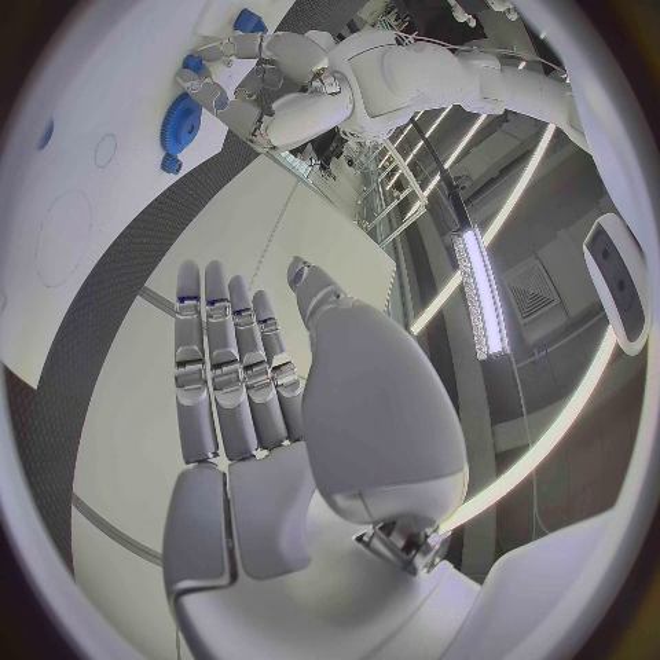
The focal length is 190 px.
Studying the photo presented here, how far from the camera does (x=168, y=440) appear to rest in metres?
0.719

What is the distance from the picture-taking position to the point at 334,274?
1.082m

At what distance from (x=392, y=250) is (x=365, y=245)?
4.503ft

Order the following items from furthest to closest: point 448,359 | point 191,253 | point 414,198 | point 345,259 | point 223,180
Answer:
point 414,198
point 448,359
point 345,259
point 191,253
point 223,180

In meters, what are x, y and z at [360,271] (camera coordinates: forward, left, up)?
(1.147, -0.237, 0.295)

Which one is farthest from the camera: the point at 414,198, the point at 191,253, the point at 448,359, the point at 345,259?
the point at 414,198

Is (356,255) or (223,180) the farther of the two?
(356,255)

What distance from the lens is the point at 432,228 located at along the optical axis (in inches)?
81.39

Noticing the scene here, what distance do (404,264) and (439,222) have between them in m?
0.712

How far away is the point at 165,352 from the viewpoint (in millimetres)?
803

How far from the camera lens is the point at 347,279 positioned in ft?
3.660

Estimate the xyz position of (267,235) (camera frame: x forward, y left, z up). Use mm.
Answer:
(917, 300, 400)

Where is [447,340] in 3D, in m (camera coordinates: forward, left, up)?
(1.739, -1.333, -0.095)

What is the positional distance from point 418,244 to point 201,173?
2557 mm

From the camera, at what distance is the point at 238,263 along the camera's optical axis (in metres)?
0.879

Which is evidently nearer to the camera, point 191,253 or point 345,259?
point 191,253

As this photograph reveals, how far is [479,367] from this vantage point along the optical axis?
4.633ft

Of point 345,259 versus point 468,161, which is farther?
point 468,161

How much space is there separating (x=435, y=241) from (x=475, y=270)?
1.961m

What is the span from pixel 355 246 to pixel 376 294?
29.3cm

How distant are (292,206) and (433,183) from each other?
2192 millimetres

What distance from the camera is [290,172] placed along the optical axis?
91.3 centimetres

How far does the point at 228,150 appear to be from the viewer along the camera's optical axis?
0.957 ft
